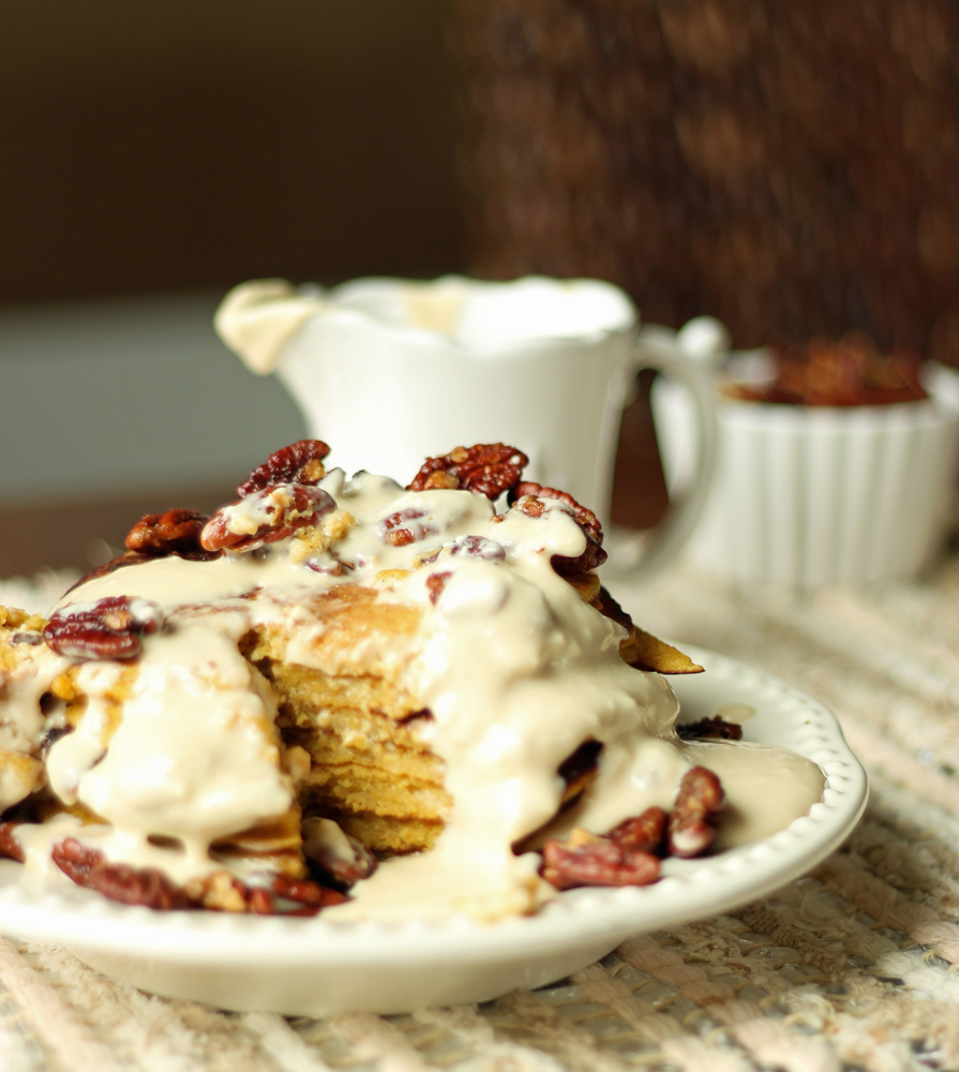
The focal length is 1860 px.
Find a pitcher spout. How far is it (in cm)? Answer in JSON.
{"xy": [264, 319], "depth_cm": 54.7}
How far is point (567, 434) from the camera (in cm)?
55.6
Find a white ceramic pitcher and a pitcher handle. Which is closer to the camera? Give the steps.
White ceramic pitcher: pixel (468, 374), depth ≈ 54.4 cm
Pitcher handle: pixel (700, 386), depth ≈ 61.2 cm
Comparison: 54.4 < 61.2
Closer: white ceramic pitcher
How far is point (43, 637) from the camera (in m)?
0.411
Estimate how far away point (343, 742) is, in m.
0.415
